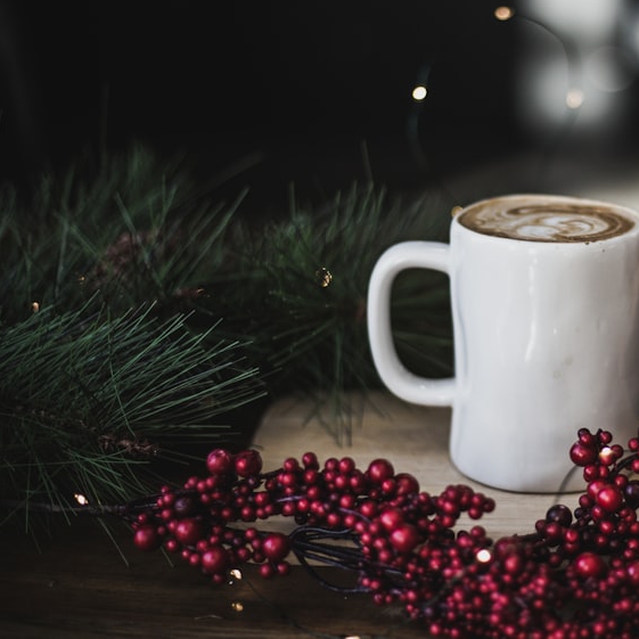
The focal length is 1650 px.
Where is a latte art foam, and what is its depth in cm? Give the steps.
Pixel: (547, 220)
Edges: (458, 215), (636, 222)
Size in the image = √((636 - 458)² + (222 - 215)²) = 178 px
Real size ≈ 7.1 cm
Distance = focal length × real size / size in the image = 1650 × 7.1 / 178 = 65.8 cm
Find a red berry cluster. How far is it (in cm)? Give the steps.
Pixel: (300, 500)
Edges: (132, 517), (491, 507)
Size in the image = √((491 - 132)² + (517 - 507)²) = 359 px
Real size ≈ 12.5 cm
Distance = focal length × real size / size in the image = 1650 × 12.5 / 359 = 57.5 cm
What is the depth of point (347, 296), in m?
0.716
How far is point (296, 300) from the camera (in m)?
0.701
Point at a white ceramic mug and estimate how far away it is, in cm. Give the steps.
Pixel: (530, 332)
Edges: (498, 486), (559, 197)
Size in the image = √((559 - 498)² + (486 - 197)²) = 295 px
Real size ≈ 11.3 cm
Distance = focal length × real size / size in the image = 1650 × 11.3 / 295 = 63.2 cm
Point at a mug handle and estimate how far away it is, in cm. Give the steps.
Pixel: (383, 322)
Edges: (399, 244), (408, 401)
Size in the image = √((408 - 399)² + (401 - 244)²) = 157 px
Real size ≈ 6.3 cm
Distance = focal length × real size / size in the image = 1650 × 6.3 / 157 = 66.2 cm
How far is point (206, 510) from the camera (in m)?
0.581
